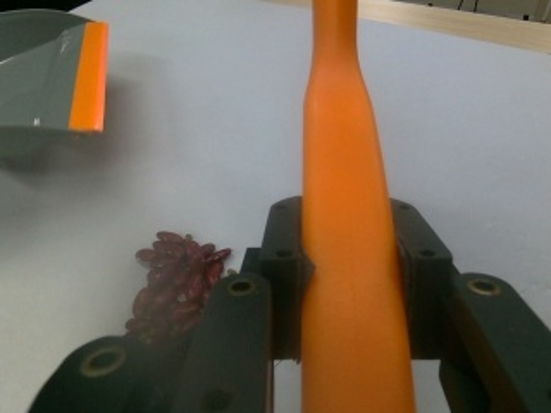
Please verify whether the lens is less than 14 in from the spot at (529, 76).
Yes.
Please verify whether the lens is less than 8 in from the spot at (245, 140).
No.
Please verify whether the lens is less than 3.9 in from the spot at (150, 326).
No.
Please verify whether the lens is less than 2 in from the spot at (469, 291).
No.
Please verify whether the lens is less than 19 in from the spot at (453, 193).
Yes.
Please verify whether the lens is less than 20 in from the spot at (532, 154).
Yes.
